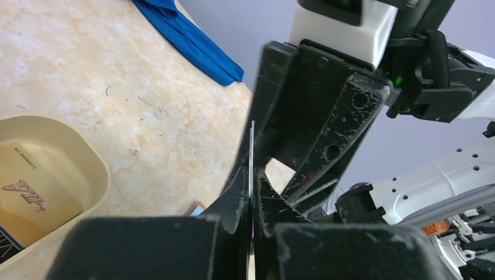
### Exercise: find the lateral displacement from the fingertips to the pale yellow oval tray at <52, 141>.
Left 20 centimetres

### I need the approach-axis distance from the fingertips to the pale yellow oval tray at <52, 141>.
About 7 centimetres

